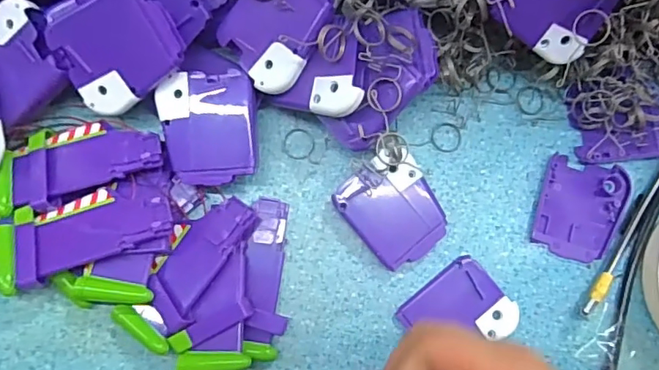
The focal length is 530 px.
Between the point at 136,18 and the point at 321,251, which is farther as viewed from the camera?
the point at 321,251

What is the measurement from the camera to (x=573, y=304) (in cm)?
29.7

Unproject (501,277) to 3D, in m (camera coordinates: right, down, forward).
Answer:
(0.104, 0.056, 0.303)

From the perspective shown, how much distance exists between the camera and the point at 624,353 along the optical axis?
289 millimetres

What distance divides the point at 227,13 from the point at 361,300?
177 millimetres

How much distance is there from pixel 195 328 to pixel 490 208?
18.1 cm

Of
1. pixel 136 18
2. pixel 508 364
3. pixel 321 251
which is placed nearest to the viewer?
pixel 508 364

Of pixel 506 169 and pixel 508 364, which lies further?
pixel 506 169

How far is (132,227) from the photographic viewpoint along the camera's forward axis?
0.949 feet

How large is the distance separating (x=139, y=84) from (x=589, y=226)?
26.7 centimetres

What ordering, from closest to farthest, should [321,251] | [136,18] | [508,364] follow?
[508,364] → [136,18] → [321,251]

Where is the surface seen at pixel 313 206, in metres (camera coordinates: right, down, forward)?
(-0.008, 0.013, 0.312)

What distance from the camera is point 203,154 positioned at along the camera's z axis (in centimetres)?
29.6

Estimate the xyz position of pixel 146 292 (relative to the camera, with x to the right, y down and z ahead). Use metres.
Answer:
(-0.095, 0.057, 0.287)

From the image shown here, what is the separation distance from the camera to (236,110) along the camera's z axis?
29.2cm

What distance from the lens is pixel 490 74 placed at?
0.32 meters

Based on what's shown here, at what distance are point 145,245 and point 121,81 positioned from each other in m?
0.09

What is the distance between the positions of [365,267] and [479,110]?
0.390 ft

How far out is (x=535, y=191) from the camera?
309mm

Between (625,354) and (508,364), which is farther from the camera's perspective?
(625,354)

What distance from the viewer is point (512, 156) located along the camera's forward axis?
12.39 inches

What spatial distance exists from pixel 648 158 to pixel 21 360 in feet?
1.25

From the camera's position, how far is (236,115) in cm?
29.2
